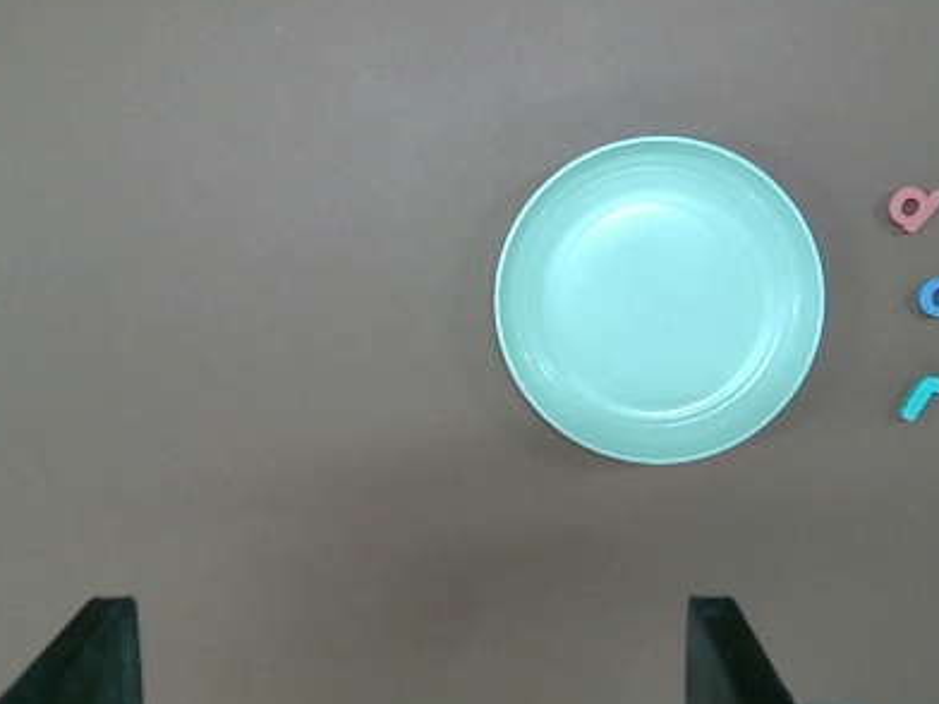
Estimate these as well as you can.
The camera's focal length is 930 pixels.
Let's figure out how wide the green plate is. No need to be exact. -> 20cm
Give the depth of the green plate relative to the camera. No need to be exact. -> 57cm
